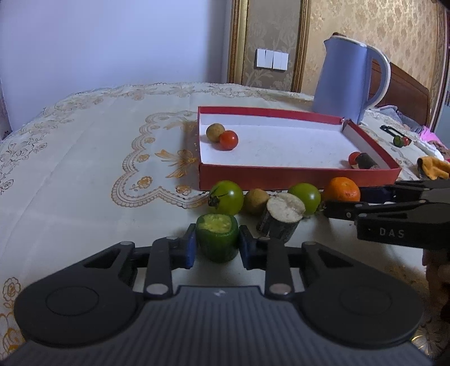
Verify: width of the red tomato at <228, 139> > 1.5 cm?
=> Yes.
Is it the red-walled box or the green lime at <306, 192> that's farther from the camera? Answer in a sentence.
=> Depth comparison of the red-walled box and the green lime at <306, 192>: the farther is the red-walled box.
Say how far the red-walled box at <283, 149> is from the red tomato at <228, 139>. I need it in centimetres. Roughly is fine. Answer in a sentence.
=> From the red-walled box at <283, 149> to the red tomato at <228, 139> it is 9 cm.
